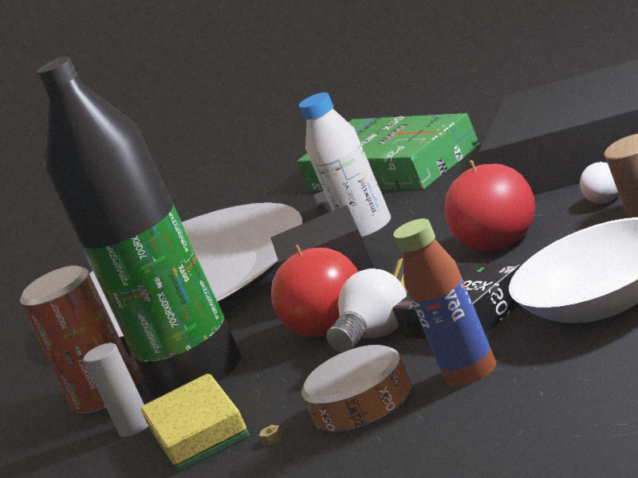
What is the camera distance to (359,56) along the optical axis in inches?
108.95

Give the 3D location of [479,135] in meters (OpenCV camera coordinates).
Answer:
(0.163, -0.105, 2.356)

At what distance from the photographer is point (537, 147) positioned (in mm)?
2130

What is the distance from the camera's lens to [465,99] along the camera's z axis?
2476mm

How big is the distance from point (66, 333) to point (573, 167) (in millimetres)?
486

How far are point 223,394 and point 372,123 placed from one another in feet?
1.766

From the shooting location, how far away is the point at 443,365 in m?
1.846

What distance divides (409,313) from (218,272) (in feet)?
1.229

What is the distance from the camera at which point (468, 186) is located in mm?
2037

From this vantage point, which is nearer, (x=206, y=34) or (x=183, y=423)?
(x=183, y=423)

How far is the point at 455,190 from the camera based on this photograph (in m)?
2.045

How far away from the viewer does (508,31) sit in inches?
103.61

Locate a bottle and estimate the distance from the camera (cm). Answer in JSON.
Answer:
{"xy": [342, 165], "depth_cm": 220.1}

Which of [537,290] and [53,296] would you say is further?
[53,296]

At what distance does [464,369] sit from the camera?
72.38 inches

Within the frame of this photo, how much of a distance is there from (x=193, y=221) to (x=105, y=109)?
42.9 centimetres

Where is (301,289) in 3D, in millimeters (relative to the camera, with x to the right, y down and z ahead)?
(-15, 44, 2003)

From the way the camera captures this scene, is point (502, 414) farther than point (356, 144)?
No

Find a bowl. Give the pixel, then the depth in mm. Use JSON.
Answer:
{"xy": [582, 275], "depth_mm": 1924}
